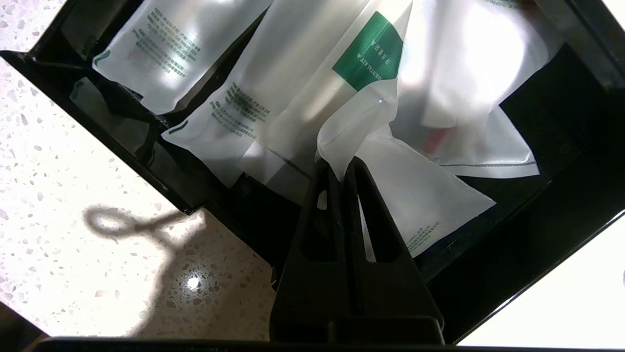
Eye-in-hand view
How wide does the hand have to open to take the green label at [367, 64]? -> 2.4 centimetres
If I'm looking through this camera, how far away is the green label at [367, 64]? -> 13.5 centimetres
